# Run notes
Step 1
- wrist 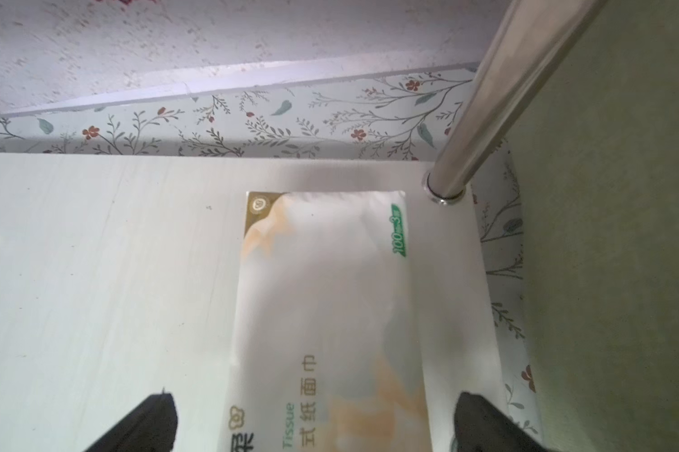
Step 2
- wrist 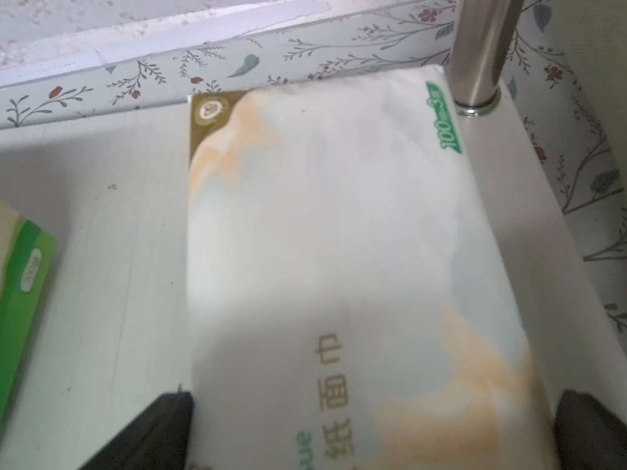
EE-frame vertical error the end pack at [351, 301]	up 0.019 m
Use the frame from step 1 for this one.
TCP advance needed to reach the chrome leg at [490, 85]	0.105 m
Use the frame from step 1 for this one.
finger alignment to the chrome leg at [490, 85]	right 0.086 m, up 0.086 m
